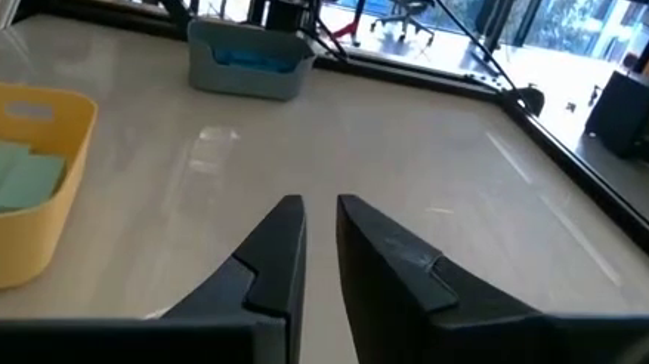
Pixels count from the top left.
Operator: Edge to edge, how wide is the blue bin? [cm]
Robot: 14.2 cm
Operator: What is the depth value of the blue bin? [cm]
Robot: 61.1 cm
